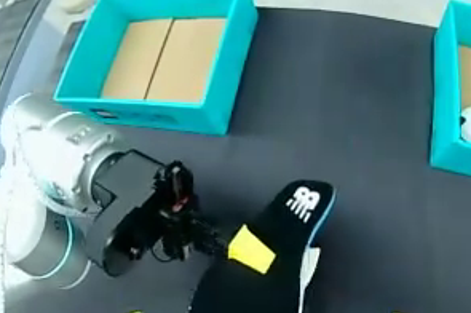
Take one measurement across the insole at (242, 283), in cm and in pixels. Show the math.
Physical size ~ 7.9 cm
Edges: (207, 272), (297, 300)
Size in the image = sqrt((297 - 207)**2 + (300 - 272)**2) = 94 px
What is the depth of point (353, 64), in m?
0.628
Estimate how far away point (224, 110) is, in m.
0.613
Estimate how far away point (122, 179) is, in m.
0.291
